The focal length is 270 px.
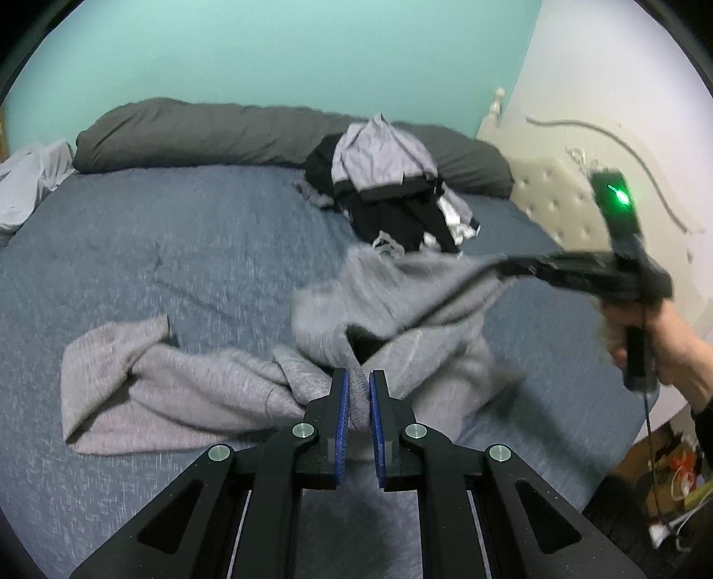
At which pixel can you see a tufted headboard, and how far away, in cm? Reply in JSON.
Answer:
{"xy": [557, 205], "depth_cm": 87.2}

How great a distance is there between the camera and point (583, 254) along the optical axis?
0.711 feet

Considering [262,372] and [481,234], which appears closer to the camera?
[262,372]

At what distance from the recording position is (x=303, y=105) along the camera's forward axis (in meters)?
0.93

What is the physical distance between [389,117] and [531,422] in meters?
1.30

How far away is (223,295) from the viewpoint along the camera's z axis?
1.269 feet

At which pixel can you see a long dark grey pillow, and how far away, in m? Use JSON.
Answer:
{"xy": [214, 134], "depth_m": 0.645}

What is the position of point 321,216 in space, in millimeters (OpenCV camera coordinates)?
(-87, -208, 631)

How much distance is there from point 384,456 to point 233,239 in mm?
514

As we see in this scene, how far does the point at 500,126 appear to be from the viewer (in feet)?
3.51

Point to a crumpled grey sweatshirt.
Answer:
[392,312]

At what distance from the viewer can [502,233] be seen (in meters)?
0.87

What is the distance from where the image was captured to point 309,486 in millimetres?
64

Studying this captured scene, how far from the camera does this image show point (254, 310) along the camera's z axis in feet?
1.26

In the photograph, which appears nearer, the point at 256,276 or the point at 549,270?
the point at 549,270

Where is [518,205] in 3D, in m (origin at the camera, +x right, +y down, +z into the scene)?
(0.754, -0.461, 1.076)

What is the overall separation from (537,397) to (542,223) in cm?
91.6

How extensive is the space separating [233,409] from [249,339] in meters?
0.15

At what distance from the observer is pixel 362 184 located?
594 mm

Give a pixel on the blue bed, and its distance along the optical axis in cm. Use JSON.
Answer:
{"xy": [178, 250], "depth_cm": 42.5}

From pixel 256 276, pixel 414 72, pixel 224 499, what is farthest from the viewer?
pixel 414 72
